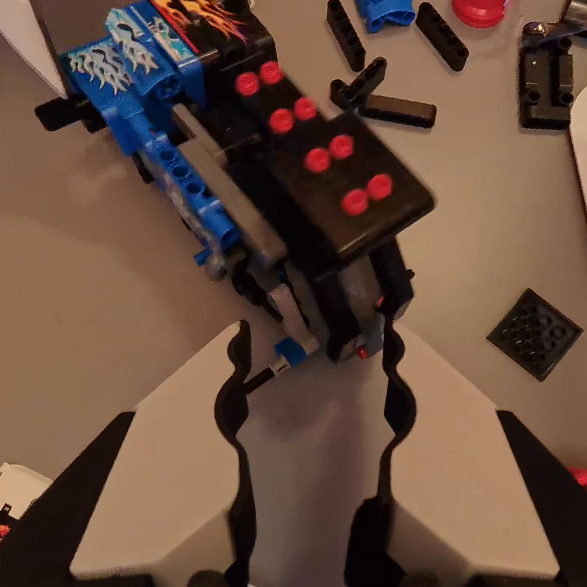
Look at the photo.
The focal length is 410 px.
Q: Please compare the surface at x=139, y=418 and the surface at x=266, y=456 and say which is nearer to the camera. Use a full sentence.
A: In this photo, of the surface at x=139, y=418 and the surface at x=266, y=456, the one closer to the camera is the surface at x=139, y=418.
Q: Which is nearer in depth, the surface at x=365, y=388 or the surface at x=398, y=448? Use a full sentence.
A: Of the two, the surface at x=365, y=388 and the surface at x=398, y=448, the one nearest the camera is the surface at x=398, y=448.
Q: which is nearer, the surface at x=560, y=233 or the surface at x=204, y=61
Use a full sentence.
A: Weighing the surface at x=560, y=233 against the surface at x=204, y=61 for camera distance, the nearer is the surface at x=204, y=61.
